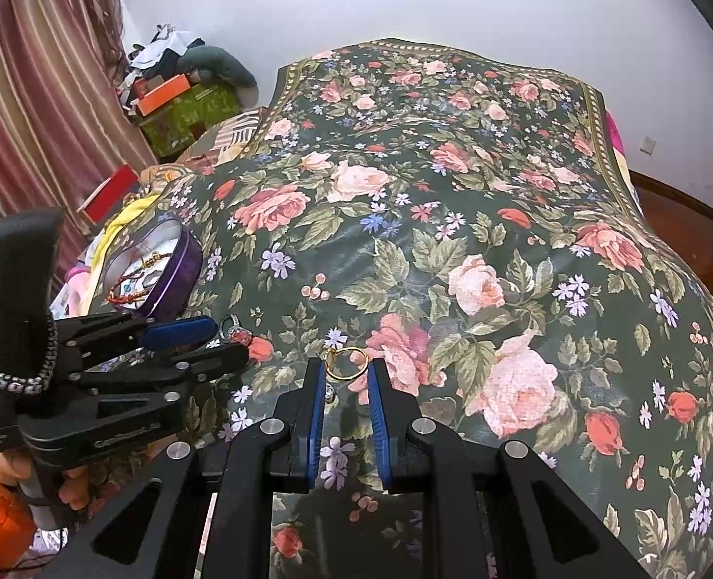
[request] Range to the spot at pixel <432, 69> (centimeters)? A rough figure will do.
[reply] 52
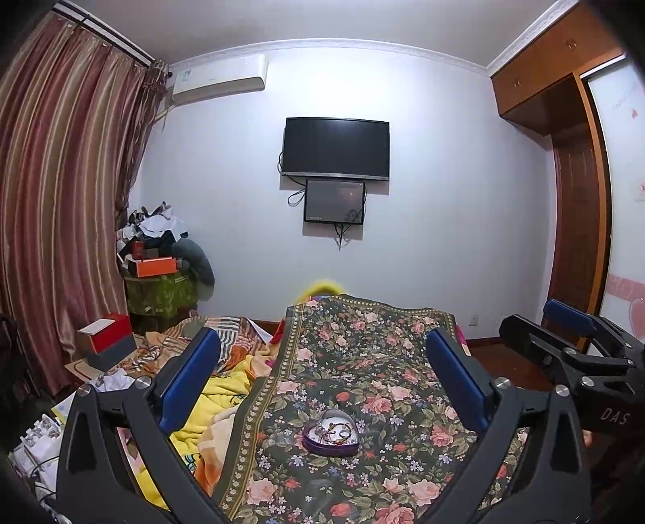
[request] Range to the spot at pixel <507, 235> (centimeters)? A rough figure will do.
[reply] 162
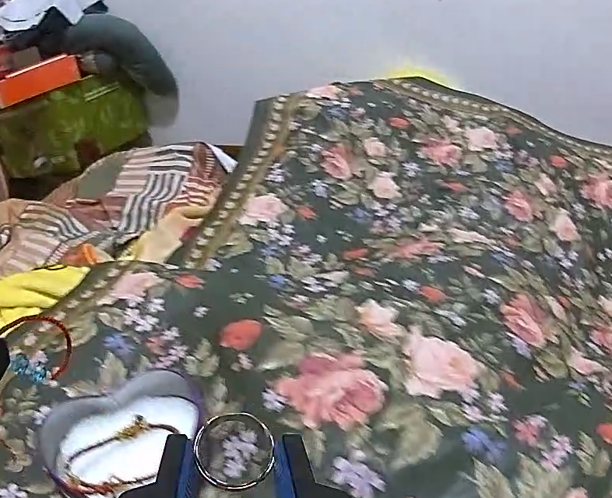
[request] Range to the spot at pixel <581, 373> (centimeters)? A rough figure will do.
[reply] 34
